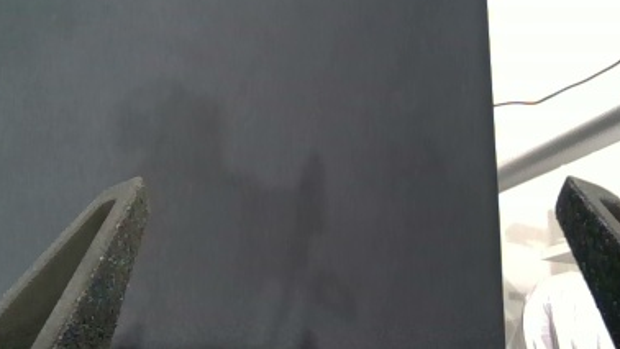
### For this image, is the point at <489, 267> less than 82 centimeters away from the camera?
Yes.

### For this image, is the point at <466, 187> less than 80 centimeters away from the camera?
Yes.

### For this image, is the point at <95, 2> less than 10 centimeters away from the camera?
No.

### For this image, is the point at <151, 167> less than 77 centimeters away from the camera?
Yes.

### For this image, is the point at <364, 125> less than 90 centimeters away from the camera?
Yes.

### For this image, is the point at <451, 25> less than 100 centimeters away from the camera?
Yes.

